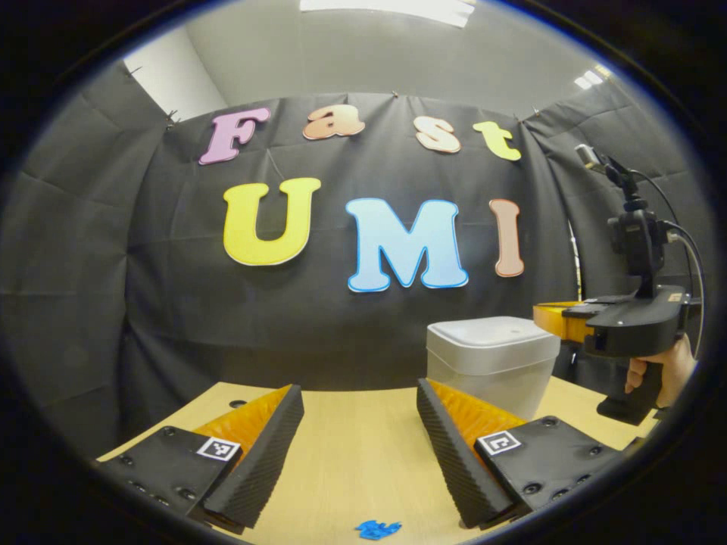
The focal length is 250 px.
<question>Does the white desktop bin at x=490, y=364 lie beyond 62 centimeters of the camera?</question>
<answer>no</answer>
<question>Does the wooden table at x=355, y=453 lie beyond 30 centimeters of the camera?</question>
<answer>yes</answer>
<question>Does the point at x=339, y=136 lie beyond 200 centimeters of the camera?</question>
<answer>no</answer>
